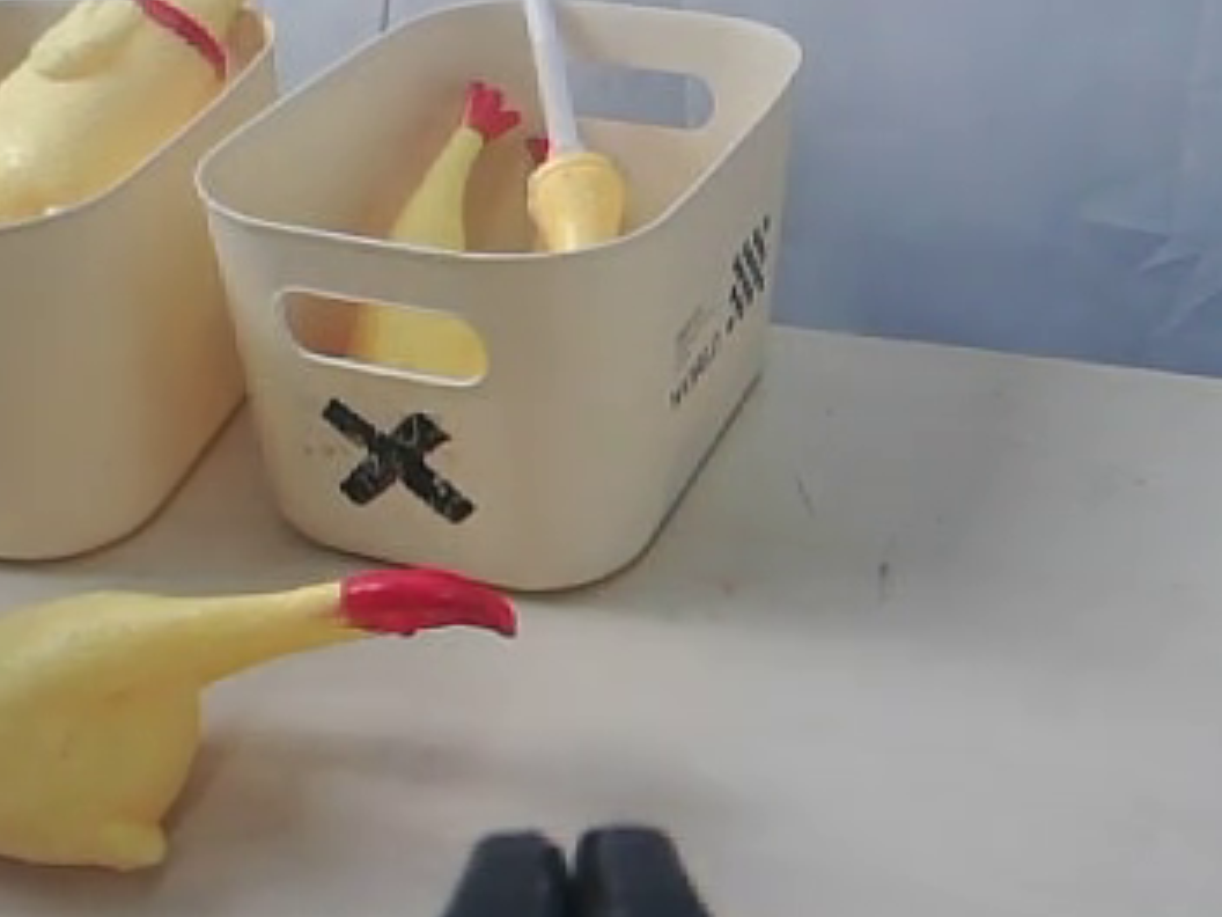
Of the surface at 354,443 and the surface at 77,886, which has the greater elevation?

The surface at 354,443.

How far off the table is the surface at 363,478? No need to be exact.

Approx. 5 centimetres.

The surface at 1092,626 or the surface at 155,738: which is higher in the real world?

The surface at 155,738.

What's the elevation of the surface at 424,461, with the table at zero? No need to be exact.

Approx. 6 centimetres.

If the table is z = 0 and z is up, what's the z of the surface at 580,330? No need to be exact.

Approx. 12 centimetres.

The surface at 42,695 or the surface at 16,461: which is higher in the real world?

The surface at 42,695.

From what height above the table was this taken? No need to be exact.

Approx. 38 centimetres.

